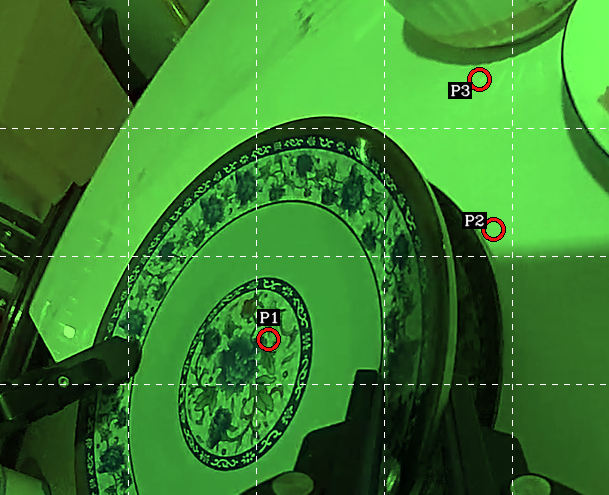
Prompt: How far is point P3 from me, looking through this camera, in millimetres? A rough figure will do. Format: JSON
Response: {"estimate_mm": 234}

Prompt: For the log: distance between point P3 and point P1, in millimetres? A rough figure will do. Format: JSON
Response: {"estimate_mm": 160}

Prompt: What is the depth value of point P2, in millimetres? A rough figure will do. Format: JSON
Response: {"estimate_mm": 189}

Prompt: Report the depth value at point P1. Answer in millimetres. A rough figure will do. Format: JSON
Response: {"estimate_mm": 178}

